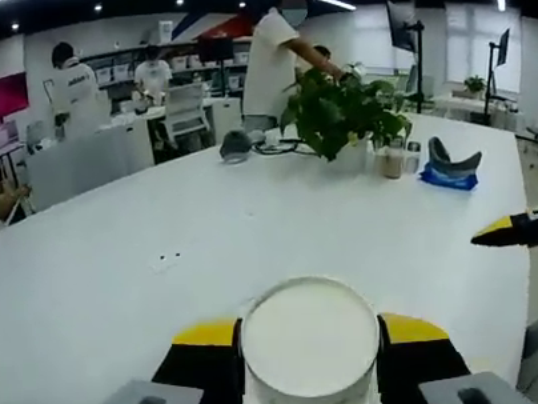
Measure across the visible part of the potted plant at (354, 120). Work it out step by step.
Real span ≈ 36.9 cm
Opposite edges: (286, 108), (409, 131)
Span in the image = √((409 − 286)² + (131 − 108)²) = 125 px
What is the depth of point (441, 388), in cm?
5.0
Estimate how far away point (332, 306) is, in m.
0.103
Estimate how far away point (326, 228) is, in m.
0.586
